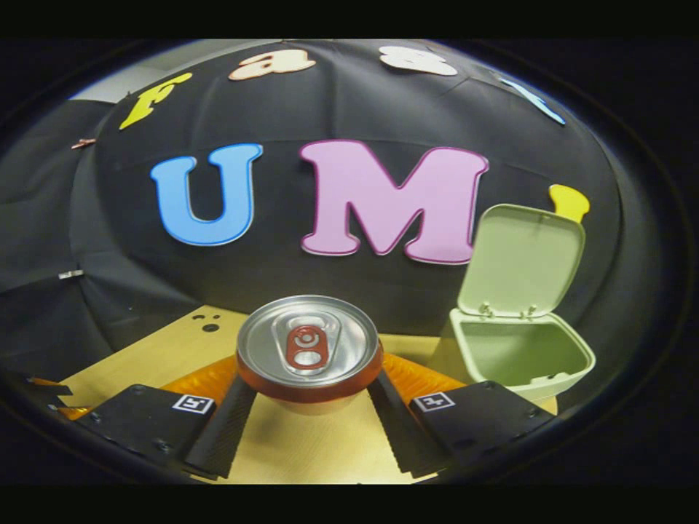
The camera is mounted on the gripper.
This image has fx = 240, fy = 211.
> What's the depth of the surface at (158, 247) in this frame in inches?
18.1 inches
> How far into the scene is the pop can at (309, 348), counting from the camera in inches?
3.2 inches
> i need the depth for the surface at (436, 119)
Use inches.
13.5 inches
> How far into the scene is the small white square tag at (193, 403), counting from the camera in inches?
2.1 inches
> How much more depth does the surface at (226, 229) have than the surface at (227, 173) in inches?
2.6 inches
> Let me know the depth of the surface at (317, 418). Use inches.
13.8 inches
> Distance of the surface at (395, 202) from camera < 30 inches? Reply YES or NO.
YES
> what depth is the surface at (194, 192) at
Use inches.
16.4 inches
